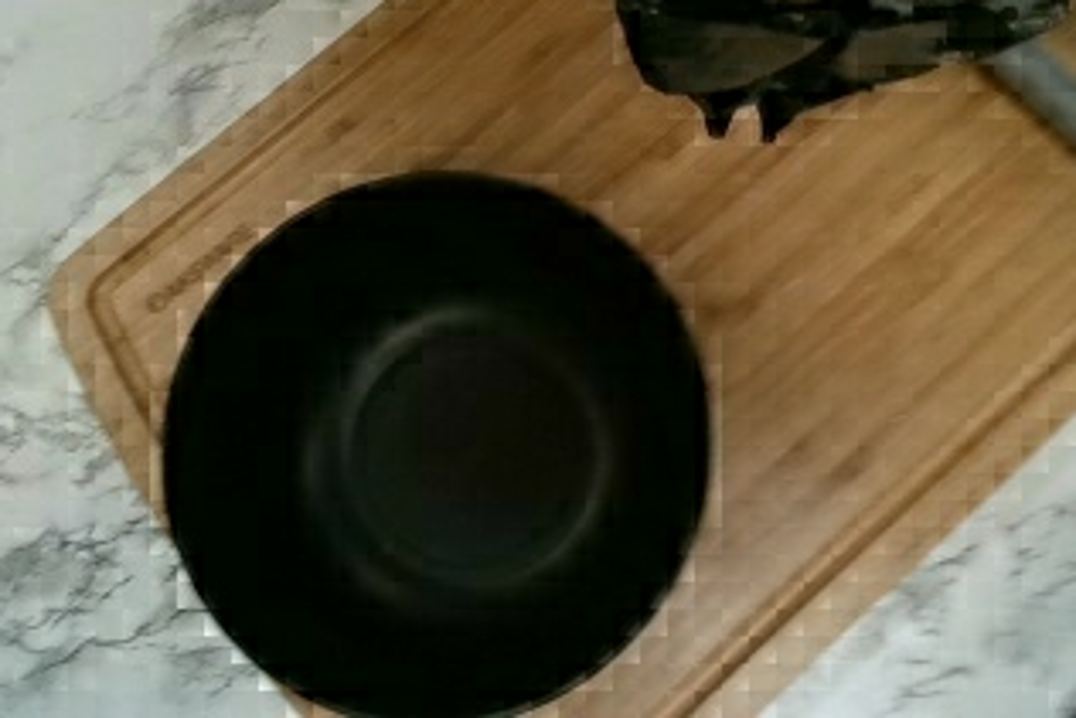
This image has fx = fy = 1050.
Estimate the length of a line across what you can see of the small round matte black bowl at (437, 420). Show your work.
Physical span ≈ 16.6 cm
Edge pixels: (165, 445), (706, 445)
Span in the image = 706 − 165 = 541 px
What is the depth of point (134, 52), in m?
0.461
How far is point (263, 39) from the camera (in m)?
0.455
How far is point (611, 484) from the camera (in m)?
0.374
